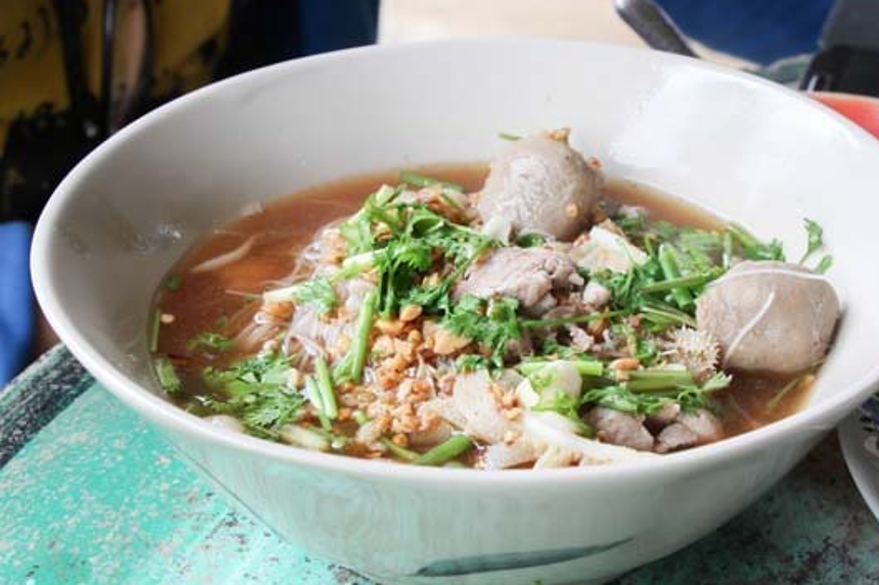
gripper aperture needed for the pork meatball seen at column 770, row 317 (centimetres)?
About 3cm.
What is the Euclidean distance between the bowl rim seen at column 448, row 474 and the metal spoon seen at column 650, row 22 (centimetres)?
About 24cm.
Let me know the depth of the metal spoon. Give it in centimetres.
About 49cm.
